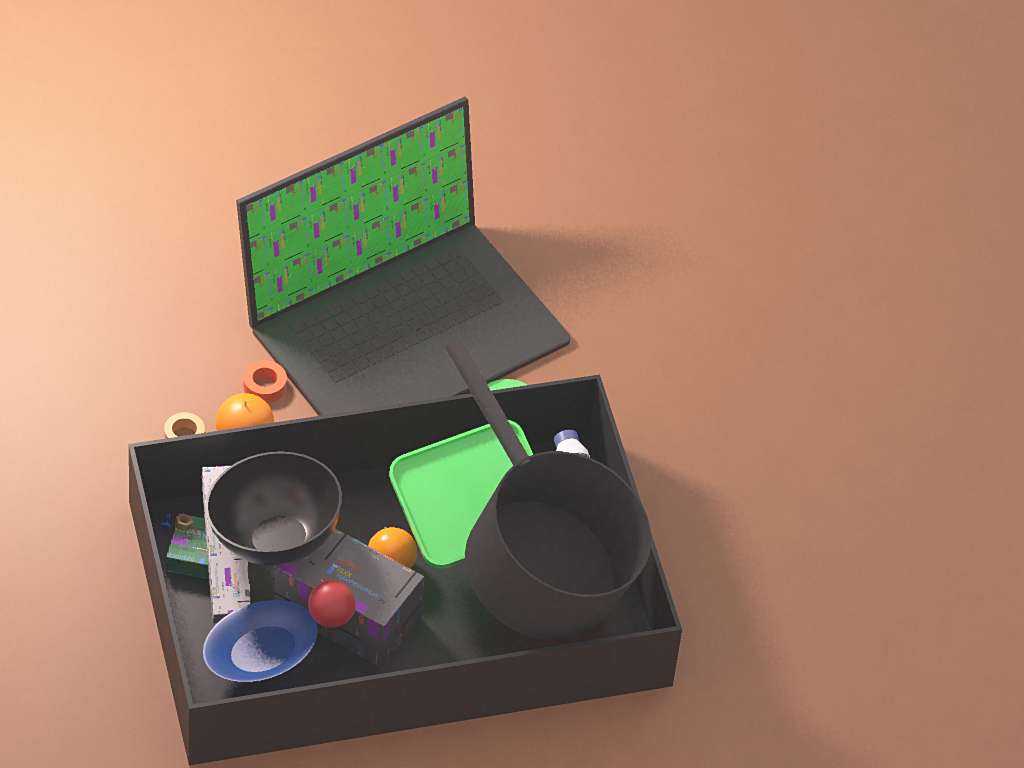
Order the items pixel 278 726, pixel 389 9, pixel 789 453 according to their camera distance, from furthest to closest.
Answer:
pixel 389 9 > pixel 789 453 > pixel 278 726

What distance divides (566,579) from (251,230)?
63.0 cm

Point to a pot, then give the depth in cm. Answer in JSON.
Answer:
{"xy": [551, 533], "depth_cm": 497.7}

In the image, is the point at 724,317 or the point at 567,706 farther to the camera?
the point at 724,317

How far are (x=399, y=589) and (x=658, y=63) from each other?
1.043 m

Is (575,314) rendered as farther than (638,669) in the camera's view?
Yes

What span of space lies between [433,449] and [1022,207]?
97.2cm

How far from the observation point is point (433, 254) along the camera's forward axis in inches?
211.81

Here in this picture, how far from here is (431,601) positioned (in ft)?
16.527

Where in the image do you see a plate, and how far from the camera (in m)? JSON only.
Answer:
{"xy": [260, 640], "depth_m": 4.922}

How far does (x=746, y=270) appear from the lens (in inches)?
213.14

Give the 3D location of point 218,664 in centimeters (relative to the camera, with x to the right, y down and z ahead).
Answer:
(-35.2, 33.6, 488.9)

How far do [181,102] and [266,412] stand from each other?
596 millimetres

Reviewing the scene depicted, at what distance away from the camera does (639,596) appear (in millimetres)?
5063

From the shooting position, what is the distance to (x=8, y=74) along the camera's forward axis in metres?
5.549

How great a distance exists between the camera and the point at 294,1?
5670 mm

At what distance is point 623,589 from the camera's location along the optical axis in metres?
4.840

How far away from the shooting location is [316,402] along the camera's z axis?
17.096 feet

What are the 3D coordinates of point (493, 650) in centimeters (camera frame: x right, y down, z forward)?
(-2.3, 32.7, 499.7)
